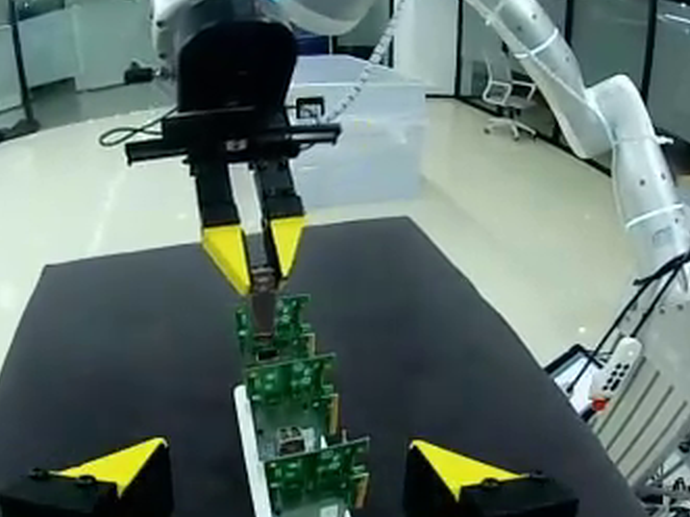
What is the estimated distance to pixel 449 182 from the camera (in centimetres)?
320.4

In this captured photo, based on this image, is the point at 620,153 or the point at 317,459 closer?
the point at 317,459

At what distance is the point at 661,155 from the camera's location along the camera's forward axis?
0.636 m

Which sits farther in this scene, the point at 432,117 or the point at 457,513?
the point at 432,117

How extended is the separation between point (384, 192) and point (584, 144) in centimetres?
198.4

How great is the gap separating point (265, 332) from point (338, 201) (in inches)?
94.46

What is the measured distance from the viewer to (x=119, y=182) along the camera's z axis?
304.3cm

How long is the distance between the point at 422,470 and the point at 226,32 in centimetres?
21.2

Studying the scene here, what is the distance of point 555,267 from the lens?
7.419 feet

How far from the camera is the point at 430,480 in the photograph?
8.9cm

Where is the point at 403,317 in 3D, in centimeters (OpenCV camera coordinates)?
(8.0, 8.0, 58.9)

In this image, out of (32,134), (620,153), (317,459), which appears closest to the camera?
(317,459)

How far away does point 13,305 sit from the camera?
1.733m

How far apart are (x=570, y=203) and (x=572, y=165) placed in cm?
115.0

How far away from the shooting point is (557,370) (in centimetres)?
101.9

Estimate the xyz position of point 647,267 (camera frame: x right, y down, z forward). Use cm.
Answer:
(53.8, 0.8, 64.3)

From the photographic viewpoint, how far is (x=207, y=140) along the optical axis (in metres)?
0.252

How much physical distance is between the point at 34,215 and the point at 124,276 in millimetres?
2690

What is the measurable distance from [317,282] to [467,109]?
5.744 metres

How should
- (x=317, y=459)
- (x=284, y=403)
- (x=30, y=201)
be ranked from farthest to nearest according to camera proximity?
(x=30, y=201) > (x=284, y=403) > (x=317, y=459)

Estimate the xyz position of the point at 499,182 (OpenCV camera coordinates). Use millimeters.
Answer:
(1236, -612, 3325)

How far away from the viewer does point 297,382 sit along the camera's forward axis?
30.9 centimetres

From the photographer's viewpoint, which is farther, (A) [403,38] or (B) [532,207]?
(A) [403,38]
